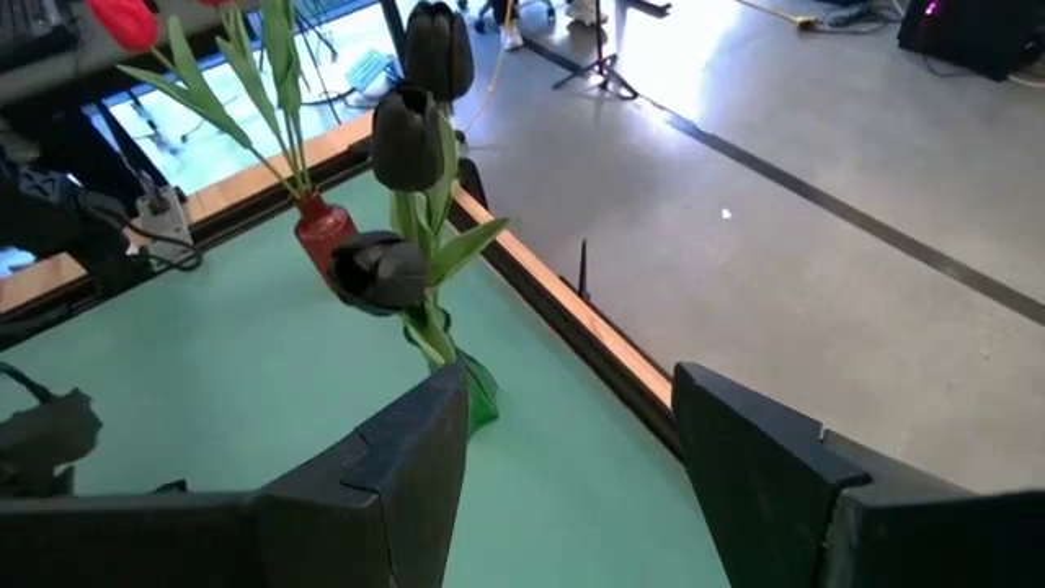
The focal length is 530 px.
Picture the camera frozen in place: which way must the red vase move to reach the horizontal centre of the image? right
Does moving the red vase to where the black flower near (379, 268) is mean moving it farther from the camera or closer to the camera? closer
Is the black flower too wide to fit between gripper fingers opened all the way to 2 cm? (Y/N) Y
